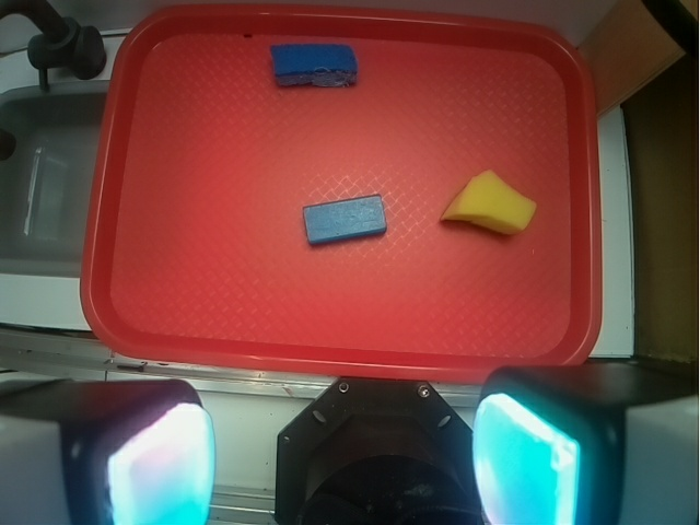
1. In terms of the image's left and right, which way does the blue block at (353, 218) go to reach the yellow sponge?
Right.
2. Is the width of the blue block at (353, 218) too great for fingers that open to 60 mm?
No.
